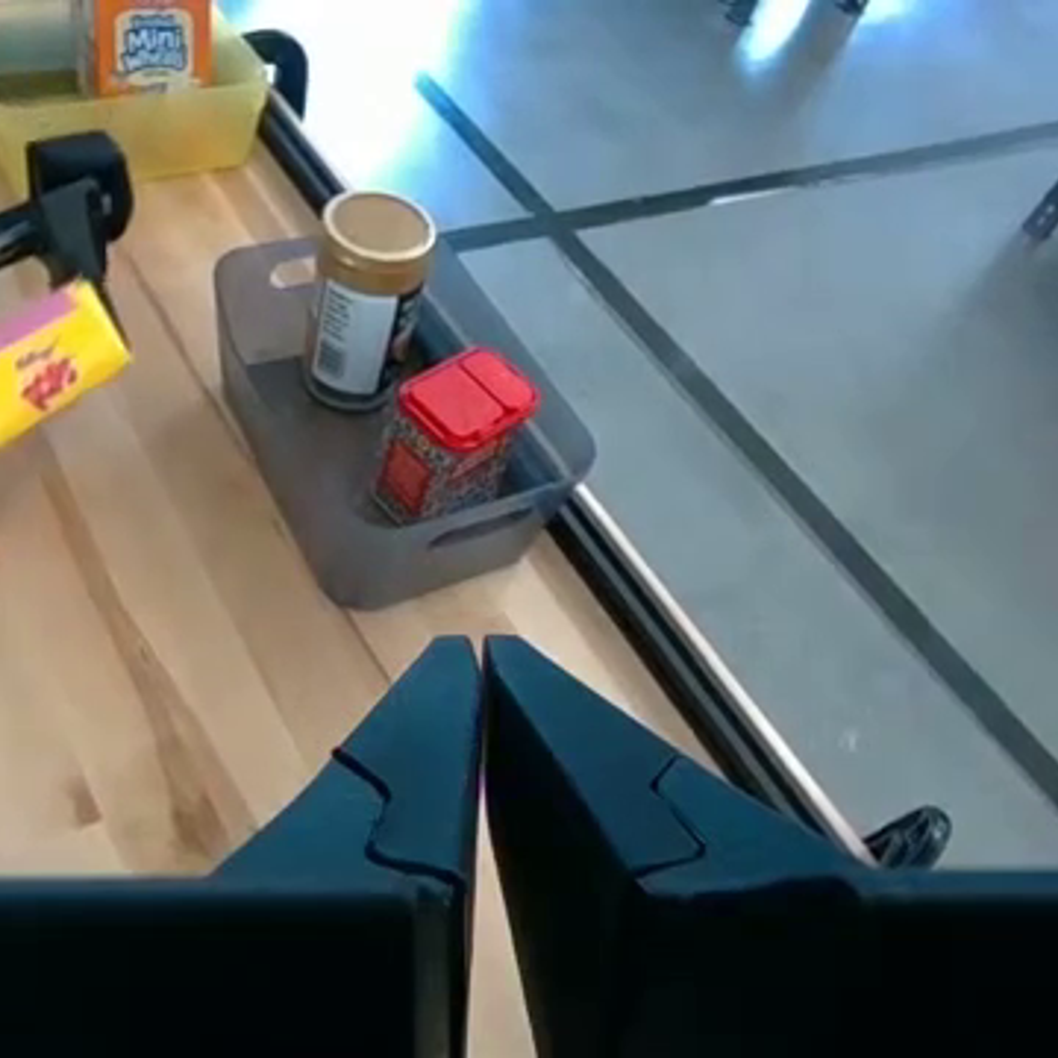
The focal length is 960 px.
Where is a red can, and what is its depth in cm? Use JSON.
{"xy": [465, 401], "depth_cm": 46.6}
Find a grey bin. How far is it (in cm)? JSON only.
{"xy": [383, 559], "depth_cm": 44.5}
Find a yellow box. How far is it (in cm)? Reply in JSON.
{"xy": [180, 130], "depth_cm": 63.1}
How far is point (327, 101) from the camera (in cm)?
238.2
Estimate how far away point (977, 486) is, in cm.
198.6
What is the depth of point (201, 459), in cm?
52.1
